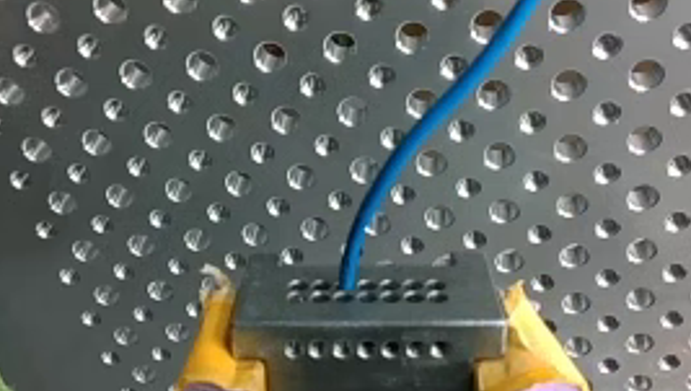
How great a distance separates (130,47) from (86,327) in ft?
0.39

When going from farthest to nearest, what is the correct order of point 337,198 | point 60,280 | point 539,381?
point 60,280 → point 337,198 → point 539,381

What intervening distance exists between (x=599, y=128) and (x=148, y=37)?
13.0cm

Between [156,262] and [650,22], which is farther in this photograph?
[156,262]

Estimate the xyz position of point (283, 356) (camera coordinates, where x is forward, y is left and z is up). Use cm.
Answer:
(11.7, 0.9, -2.4)

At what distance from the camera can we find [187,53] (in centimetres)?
22.2

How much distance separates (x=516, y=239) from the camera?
0.25 metres

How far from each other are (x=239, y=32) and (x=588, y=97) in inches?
3.88

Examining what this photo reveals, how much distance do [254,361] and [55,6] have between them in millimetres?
143

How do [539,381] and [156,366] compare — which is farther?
[156,366]

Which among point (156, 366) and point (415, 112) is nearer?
point (415, 112)

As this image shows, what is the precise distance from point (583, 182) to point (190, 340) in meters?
0.15

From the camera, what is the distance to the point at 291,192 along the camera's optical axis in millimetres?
246

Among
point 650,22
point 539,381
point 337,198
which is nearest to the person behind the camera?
point 539,381

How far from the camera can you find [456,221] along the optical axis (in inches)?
9.66

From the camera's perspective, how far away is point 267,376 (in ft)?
0.39

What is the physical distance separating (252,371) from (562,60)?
0.14 metres

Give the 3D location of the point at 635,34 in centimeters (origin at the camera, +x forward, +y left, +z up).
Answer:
(20.6, -7.6, 4.2)

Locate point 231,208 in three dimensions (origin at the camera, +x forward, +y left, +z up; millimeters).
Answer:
(252, 37, -4)

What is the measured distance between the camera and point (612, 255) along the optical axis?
247 mm

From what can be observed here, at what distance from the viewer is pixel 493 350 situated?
0.12m

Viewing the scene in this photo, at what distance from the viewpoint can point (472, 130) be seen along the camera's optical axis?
0.752ft

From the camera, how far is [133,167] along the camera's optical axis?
248mm
